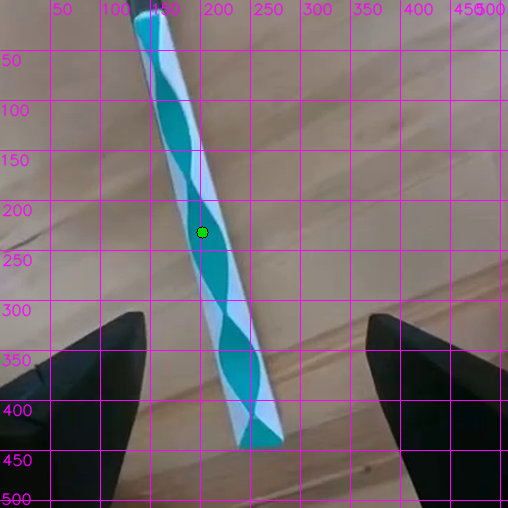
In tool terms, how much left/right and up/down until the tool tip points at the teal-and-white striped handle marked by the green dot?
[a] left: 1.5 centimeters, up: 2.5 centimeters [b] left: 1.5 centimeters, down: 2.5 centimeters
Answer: a
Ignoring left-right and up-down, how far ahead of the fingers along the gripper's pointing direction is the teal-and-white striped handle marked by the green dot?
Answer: 0.6 centimeters
